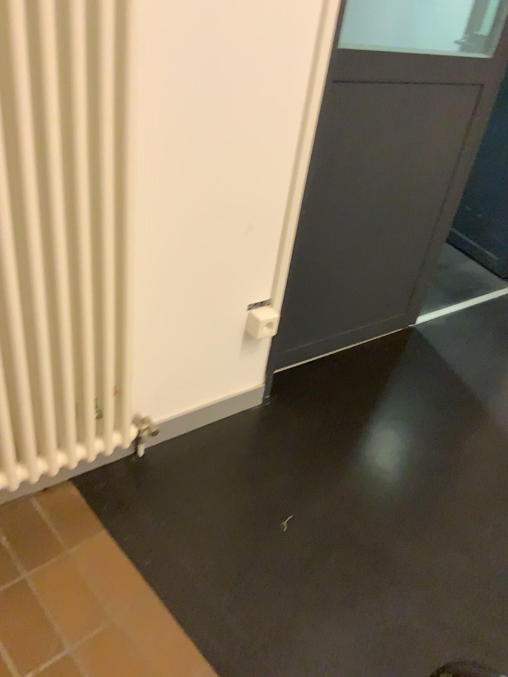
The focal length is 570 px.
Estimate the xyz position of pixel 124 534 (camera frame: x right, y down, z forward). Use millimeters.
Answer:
(-321, 485, 1386)

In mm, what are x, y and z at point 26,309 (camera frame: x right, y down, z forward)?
(-451, -54, 1114)

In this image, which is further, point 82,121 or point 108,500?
point 108,500

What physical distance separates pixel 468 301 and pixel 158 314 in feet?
5.81

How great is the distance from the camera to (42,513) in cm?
140

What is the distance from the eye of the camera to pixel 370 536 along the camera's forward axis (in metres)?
1.48

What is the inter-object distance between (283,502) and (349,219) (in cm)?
90

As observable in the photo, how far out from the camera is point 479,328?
2.48 m

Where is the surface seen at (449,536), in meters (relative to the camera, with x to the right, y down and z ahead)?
(0.52, 0.54, 1.51)

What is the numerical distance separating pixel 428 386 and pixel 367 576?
89 cm

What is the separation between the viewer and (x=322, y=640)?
1229 mm

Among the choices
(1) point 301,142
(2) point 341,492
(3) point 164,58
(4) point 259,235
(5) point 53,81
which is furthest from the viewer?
(2) point 341,492

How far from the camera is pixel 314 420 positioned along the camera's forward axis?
183 centimetres

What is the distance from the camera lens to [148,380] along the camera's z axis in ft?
4.97

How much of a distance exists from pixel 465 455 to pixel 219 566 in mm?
895

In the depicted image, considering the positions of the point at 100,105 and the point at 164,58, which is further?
the point at 164,58

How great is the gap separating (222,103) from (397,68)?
651 millimetres

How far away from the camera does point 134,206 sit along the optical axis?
1.18m

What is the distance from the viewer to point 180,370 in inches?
61.8

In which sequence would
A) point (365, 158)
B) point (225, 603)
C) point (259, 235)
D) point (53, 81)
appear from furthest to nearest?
point (365, 158)
point (259, 235)
point (225, 603)
point (53, 81)

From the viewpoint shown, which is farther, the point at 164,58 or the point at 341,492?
the point at 341,492

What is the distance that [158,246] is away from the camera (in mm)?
1302

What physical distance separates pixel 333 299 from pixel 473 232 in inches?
59.8
